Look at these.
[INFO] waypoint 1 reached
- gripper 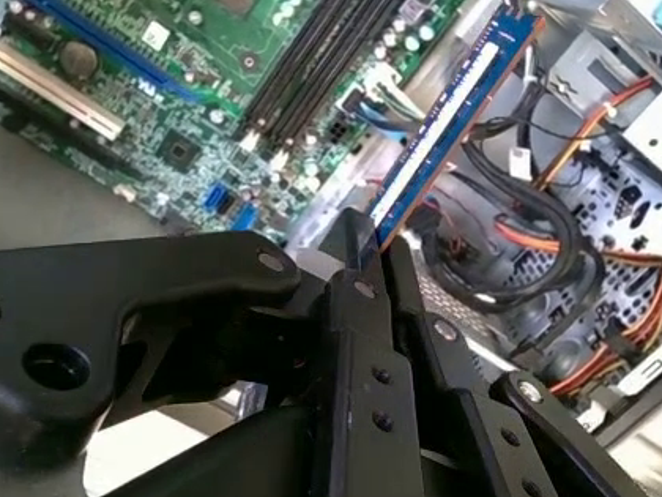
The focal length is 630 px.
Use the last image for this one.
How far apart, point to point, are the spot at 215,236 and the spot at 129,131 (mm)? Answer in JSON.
{"answer_mm": 304}
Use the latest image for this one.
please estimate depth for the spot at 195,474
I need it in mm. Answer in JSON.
{"answer_mm": 69}
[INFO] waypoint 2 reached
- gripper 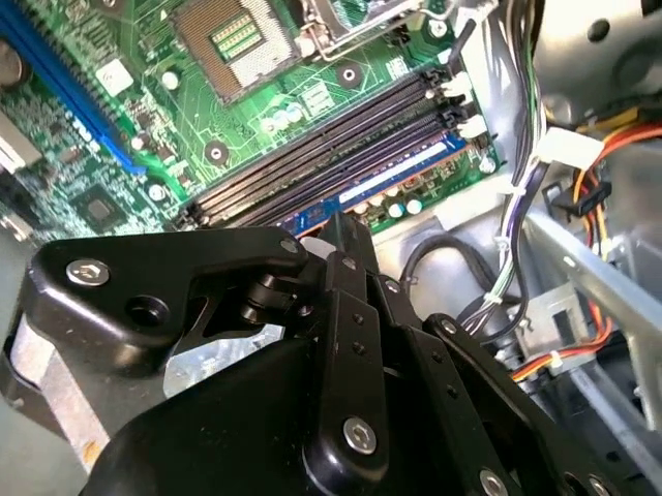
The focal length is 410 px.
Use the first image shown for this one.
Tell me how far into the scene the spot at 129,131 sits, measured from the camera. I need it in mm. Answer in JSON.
{"answer_mm": 387}
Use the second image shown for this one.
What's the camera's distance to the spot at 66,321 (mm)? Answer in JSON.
{"answer_mm": 63}
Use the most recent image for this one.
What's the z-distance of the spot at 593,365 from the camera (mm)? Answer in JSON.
{"answer_mm": 233}
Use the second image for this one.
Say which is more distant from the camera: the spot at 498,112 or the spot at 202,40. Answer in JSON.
{"answer": "spot at 498,112"}
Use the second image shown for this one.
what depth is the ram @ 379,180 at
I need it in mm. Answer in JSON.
{"answer_mm": 190}
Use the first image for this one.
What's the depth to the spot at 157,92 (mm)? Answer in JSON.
{"answer_mm": 378}
